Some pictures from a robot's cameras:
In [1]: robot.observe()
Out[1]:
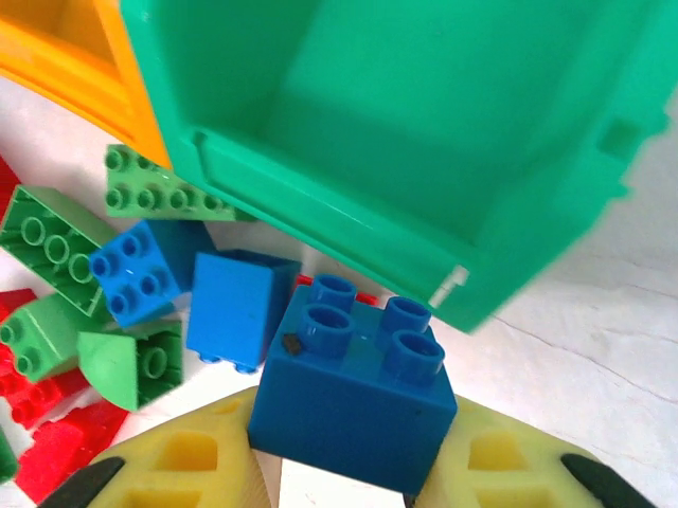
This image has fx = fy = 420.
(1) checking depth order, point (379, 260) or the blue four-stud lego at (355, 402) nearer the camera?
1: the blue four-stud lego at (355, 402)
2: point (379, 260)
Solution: 1
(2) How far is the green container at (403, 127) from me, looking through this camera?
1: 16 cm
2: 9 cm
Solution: 1
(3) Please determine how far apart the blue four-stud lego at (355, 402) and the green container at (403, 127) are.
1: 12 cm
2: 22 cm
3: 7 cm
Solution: 1
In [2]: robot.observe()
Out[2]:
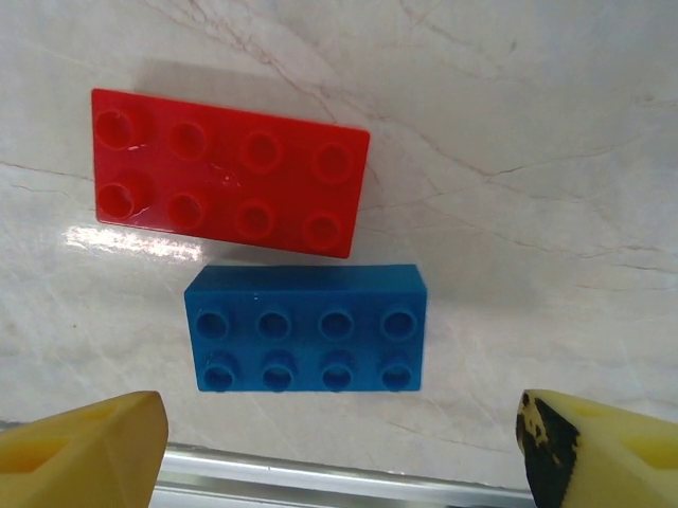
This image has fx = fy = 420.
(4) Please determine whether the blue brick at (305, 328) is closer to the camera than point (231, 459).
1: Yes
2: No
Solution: 1
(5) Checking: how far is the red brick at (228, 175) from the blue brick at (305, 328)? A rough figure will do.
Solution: 4 cm
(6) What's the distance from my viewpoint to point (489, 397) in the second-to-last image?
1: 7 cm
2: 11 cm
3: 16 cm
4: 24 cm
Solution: 3
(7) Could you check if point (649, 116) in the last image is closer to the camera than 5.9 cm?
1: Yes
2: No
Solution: 2
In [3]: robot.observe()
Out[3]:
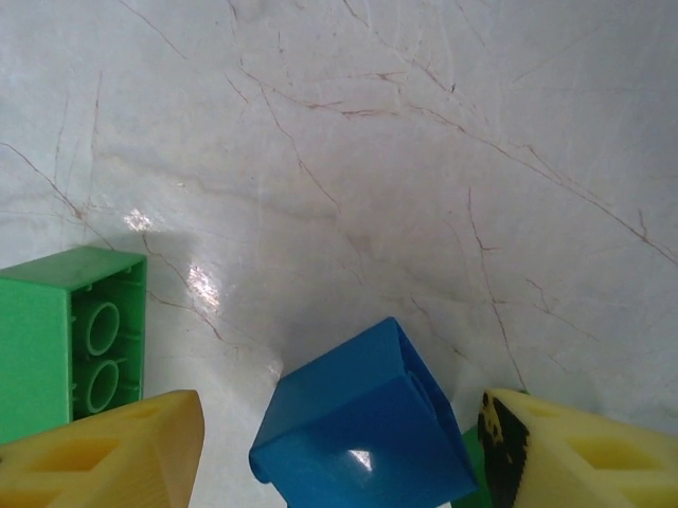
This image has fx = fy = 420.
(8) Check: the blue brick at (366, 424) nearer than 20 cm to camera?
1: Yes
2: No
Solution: 1
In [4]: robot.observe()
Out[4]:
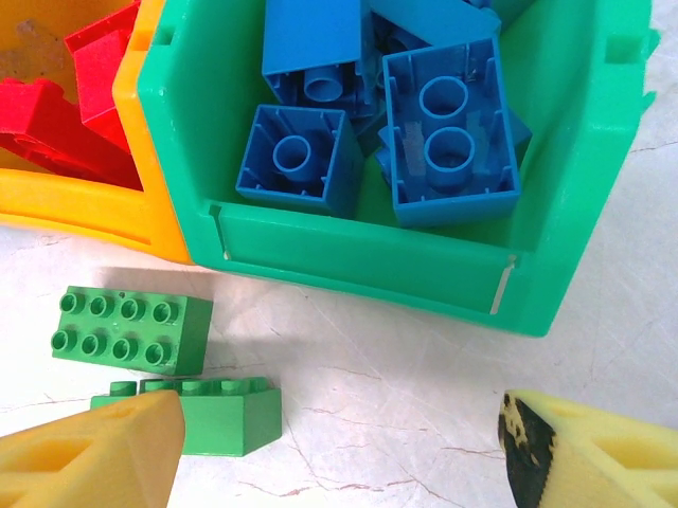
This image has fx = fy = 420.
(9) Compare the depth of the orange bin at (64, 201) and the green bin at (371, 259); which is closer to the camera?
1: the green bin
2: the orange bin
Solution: 1
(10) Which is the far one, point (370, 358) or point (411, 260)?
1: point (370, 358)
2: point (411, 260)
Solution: 1
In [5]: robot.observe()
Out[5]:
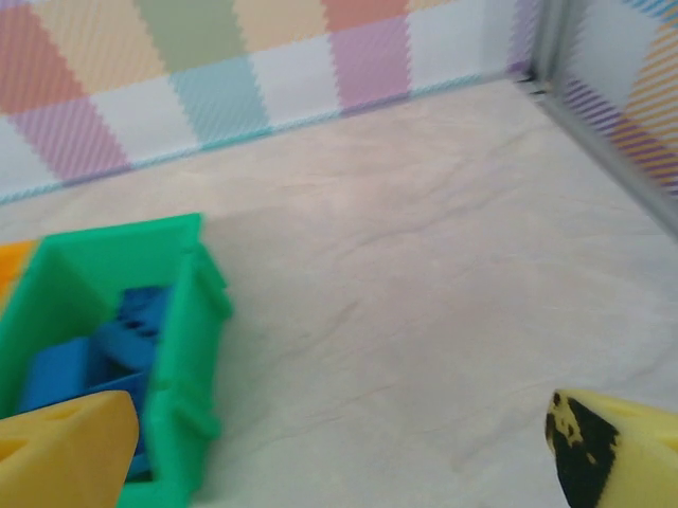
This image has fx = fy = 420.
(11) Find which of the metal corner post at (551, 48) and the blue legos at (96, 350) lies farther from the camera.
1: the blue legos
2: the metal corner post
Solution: 2
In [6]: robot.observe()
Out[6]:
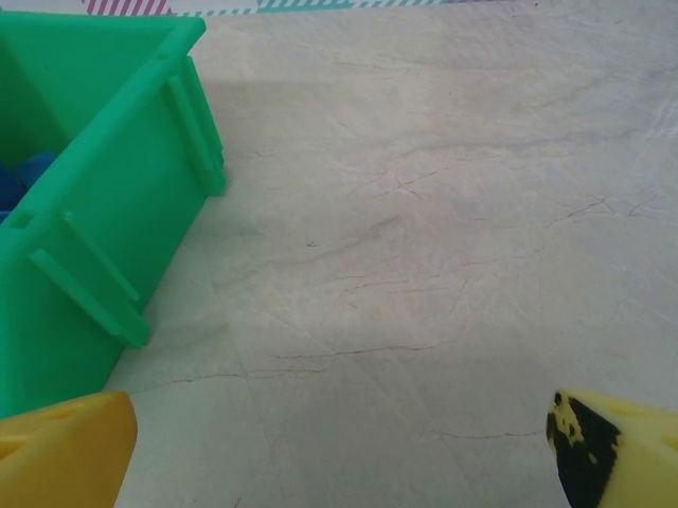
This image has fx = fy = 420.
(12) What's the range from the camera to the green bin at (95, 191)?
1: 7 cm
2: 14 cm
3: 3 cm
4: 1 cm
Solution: 2
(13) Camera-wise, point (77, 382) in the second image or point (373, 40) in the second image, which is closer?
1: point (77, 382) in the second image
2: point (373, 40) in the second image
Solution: 2
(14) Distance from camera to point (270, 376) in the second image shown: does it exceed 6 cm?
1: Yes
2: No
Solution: 1
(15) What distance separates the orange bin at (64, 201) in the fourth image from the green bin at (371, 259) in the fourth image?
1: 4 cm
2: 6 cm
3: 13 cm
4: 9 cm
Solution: 3
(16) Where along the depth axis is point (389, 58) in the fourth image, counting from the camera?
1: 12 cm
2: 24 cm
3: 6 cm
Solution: 1
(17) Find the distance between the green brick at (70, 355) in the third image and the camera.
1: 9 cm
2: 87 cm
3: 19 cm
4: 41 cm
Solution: 1
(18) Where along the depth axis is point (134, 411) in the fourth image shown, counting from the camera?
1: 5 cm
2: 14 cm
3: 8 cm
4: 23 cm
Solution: 3
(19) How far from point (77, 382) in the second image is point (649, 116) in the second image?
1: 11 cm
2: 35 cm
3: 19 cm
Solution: 3
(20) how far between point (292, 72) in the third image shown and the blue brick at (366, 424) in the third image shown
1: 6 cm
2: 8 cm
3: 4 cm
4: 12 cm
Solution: 2
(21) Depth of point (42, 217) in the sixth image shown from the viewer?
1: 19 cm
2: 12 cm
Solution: 2
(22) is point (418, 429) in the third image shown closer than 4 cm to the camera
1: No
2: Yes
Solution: 1
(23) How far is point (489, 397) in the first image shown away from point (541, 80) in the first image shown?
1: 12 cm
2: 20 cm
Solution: 1
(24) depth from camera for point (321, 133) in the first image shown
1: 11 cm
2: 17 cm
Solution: 2
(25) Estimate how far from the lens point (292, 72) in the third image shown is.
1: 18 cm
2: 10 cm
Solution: 2
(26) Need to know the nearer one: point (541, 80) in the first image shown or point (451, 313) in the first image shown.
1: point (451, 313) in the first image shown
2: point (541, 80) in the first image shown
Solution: 1
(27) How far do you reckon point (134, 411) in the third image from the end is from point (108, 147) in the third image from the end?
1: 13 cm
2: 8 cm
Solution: 1
